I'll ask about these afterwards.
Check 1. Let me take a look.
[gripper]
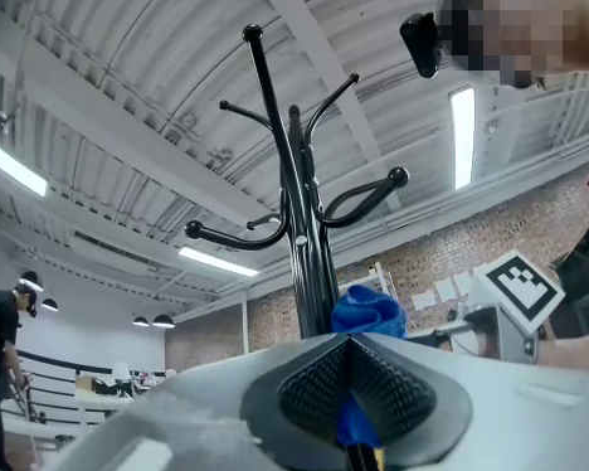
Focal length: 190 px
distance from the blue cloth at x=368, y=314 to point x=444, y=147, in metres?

2.57

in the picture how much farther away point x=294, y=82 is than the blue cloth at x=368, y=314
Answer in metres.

1.19

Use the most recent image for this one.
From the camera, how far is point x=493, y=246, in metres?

1.64

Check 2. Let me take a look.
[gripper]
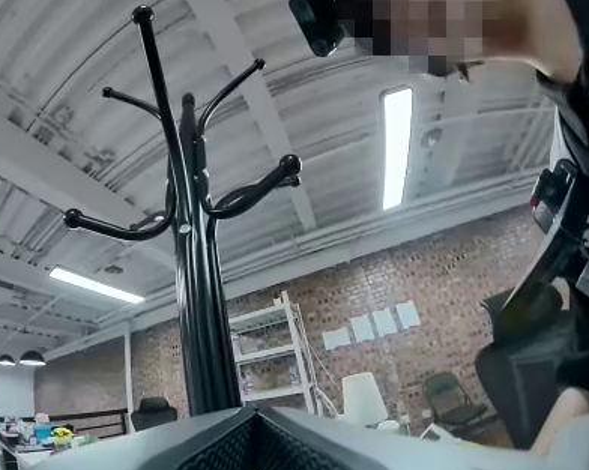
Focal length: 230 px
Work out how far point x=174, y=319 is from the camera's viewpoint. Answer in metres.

3.07

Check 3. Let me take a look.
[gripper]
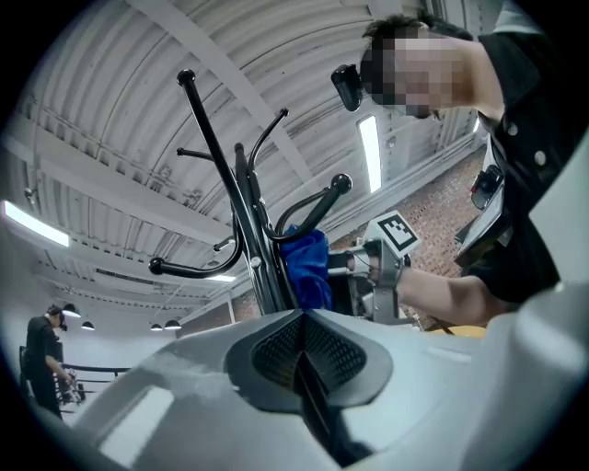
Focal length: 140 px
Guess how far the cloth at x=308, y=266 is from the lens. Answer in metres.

0.15

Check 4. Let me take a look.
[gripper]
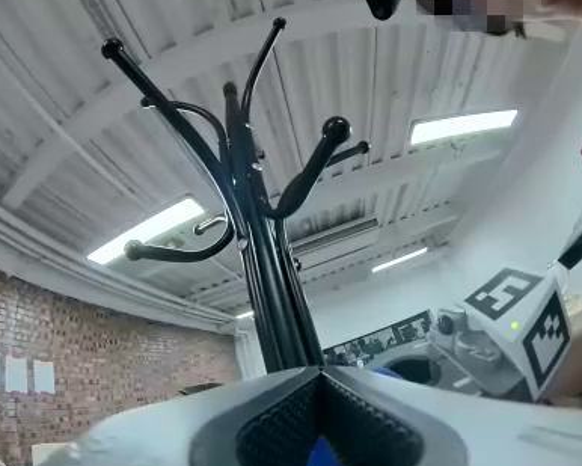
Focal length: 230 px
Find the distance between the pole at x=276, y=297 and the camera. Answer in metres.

0.19

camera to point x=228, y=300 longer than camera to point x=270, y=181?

Yes

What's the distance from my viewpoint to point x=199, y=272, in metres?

3.52

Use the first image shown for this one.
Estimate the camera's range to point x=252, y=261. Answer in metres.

3.65

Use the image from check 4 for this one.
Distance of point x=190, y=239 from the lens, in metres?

2.72

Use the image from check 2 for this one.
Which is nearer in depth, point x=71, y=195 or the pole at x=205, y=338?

pole at x=205, y=338

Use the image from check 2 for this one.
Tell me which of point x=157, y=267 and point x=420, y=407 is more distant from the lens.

point x=157, y=267

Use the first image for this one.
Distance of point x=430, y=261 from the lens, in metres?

2.18

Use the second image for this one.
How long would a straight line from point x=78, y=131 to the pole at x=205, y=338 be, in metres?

2.08

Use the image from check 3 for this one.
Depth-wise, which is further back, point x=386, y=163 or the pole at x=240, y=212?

point x=386, y=163

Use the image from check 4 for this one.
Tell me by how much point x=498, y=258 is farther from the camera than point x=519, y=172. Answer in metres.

0.82

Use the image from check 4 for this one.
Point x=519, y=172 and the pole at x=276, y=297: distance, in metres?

3.82

